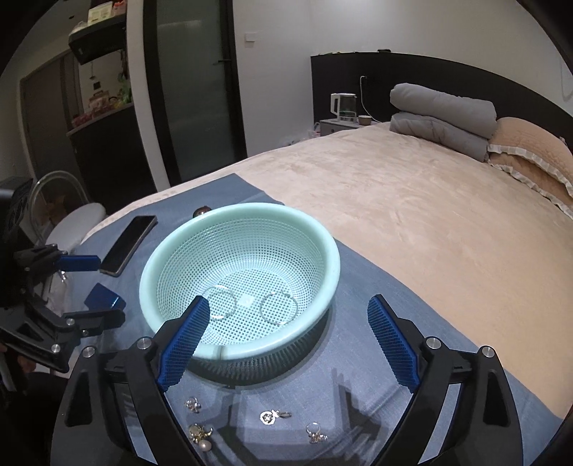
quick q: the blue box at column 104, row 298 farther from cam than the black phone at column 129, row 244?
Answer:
nope
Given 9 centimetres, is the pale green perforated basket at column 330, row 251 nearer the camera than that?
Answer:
nope
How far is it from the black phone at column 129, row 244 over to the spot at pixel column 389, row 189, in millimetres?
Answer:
574 millimetres
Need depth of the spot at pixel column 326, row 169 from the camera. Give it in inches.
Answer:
22.8 inches
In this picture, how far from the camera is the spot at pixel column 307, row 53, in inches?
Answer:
60.6 inches
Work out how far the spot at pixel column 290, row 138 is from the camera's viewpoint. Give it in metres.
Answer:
1.957 metres
